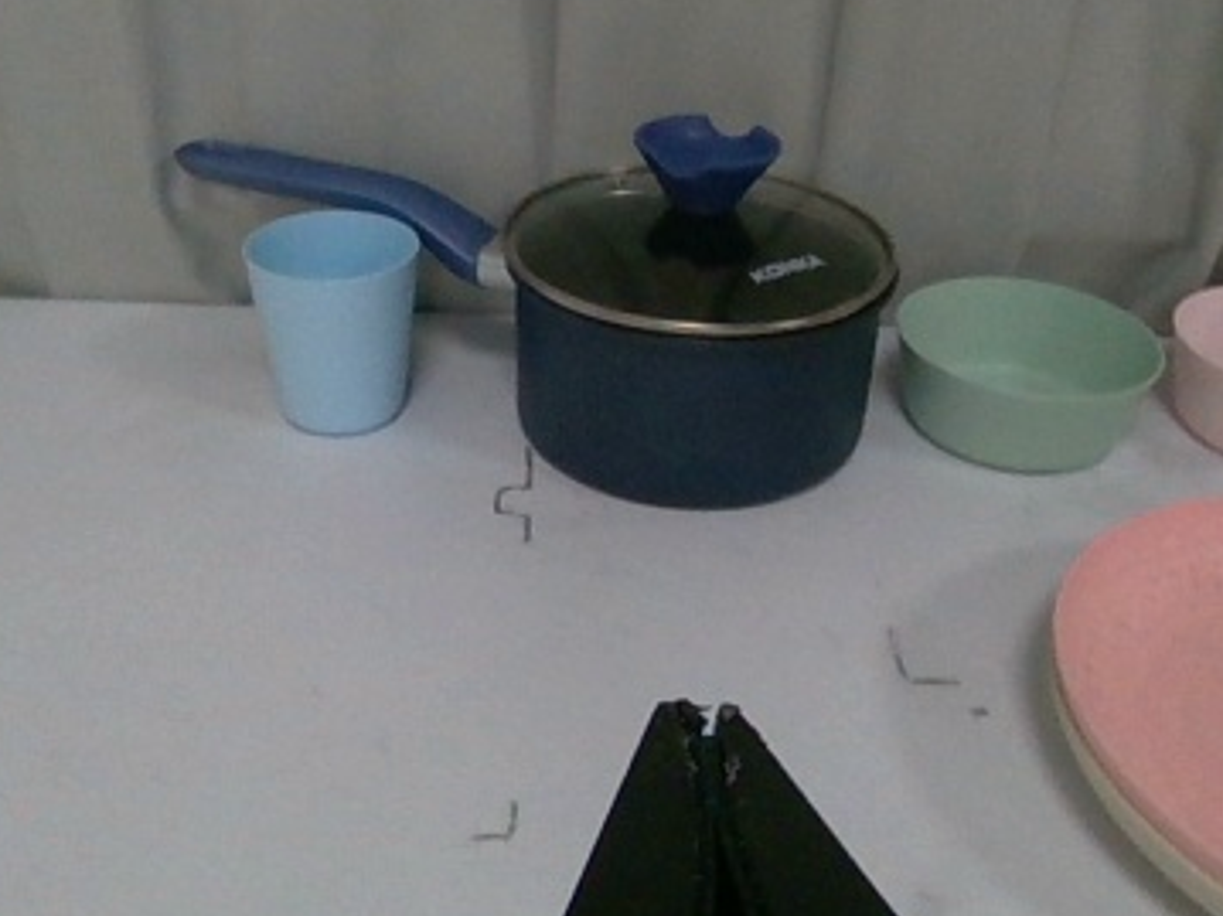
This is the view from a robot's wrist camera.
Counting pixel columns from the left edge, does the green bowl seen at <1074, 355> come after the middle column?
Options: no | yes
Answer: yes
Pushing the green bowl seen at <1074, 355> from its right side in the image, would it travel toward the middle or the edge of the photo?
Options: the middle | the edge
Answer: the middle
